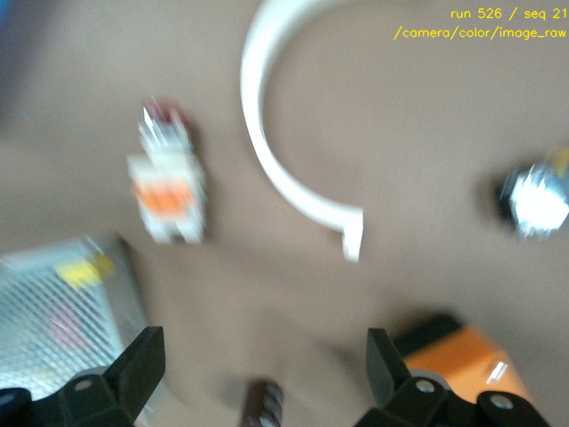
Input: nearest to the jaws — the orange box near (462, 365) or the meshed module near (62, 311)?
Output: The orange box
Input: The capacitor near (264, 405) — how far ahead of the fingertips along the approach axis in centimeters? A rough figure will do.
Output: 5 centimetres
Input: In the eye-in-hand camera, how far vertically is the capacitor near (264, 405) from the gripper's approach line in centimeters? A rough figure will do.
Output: 7 centimetres down
